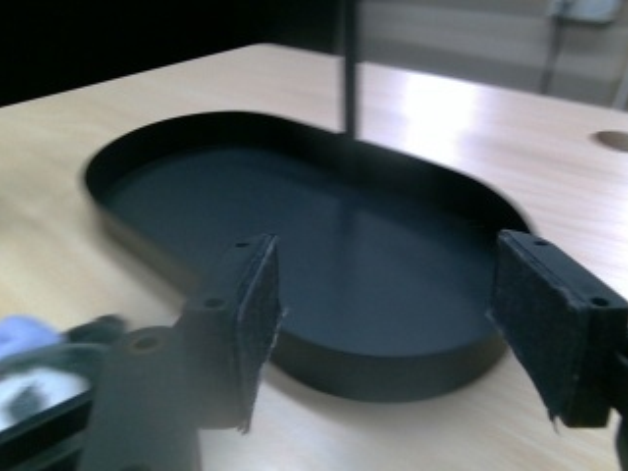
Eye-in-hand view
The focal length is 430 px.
**Would the point at (258, 67) be farther from the viewpoint than the tray at (230, 195)? (yes/no)**
yes

**Would the point at (540, 163) be farther from the viewpoint than the toy at (18, 332)? (yes/no)**
yes

**Would the point at (627, 210) be farther from the viewpoint than the point at (154, 369)? (yes/no)**
yes

**Would the point at (495, 36) be farther from the viewpoint than the point at (165, 287)? (yes/no)**
yes

